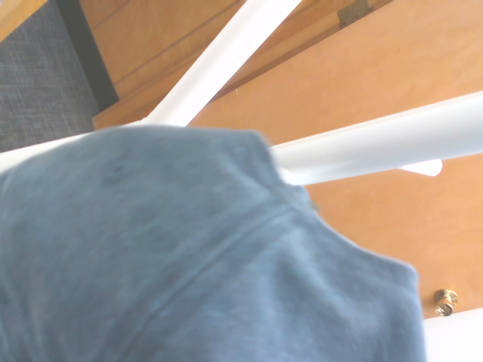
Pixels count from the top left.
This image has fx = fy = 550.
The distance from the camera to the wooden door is 4.3 feet.
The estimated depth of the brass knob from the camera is 4.1 feet.
